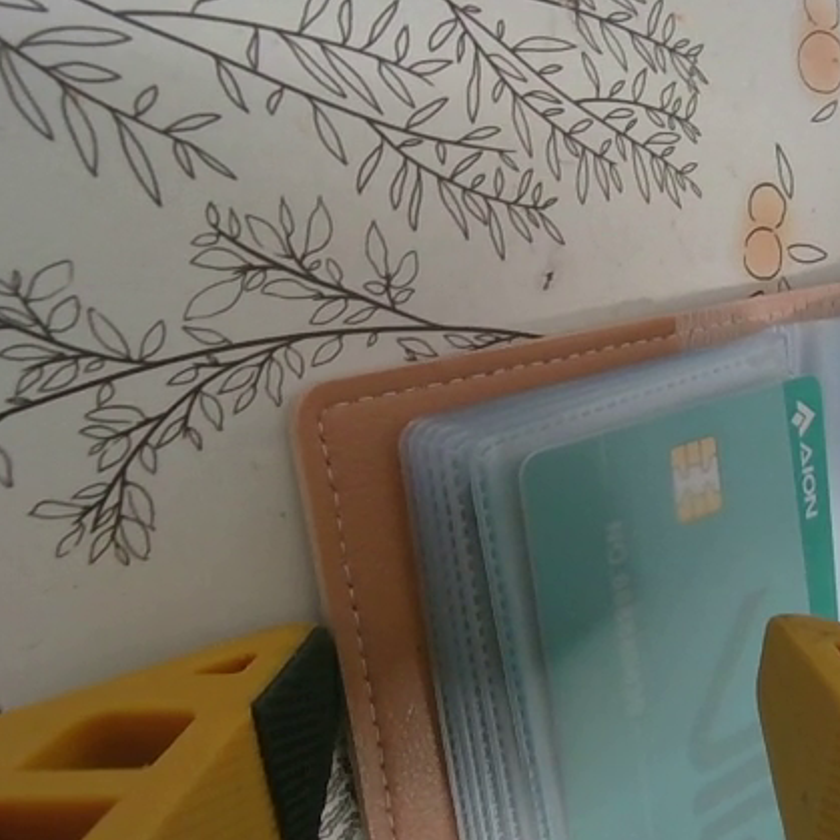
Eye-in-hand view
If this photo were rotated 90 degrees clockwise, would the leather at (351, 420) be below or above the teal credit card at (678, 526)? Format: JSON

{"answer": "above"}

If a pointer moved straight across the picture from right to left, would it pass the teal credit card at (678, 526) before the leather? Format: JSON

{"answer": "yes"}

